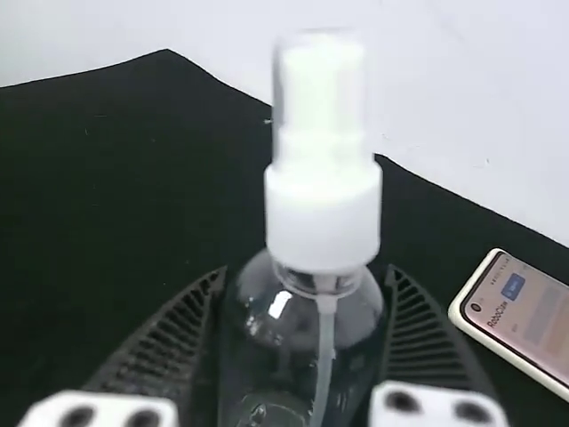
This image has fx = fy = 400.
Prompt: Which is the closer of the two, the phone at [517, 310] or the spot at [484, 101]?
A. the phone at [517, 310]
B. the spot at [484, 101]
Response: A

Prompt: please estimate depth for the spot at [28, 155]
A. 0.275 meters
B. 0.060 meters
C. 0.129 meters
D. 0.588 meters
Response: A

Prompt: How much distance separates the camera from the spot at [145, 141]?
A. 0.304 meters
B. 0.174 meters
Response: A

